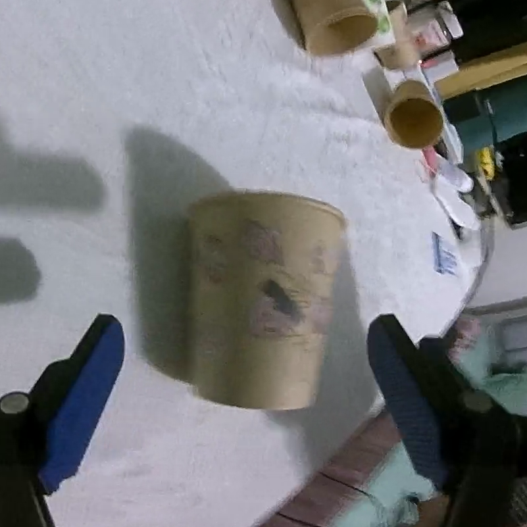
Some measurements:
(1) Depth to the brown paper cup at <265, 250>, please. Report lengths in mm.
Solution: 154 millimetres, roughly.
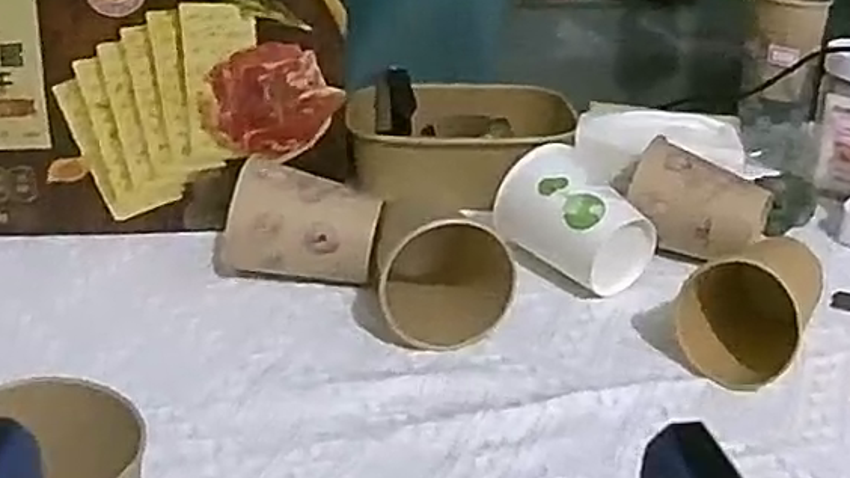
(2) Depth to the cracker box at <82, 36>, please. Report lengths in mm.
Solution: 568 millimetres, roughly.
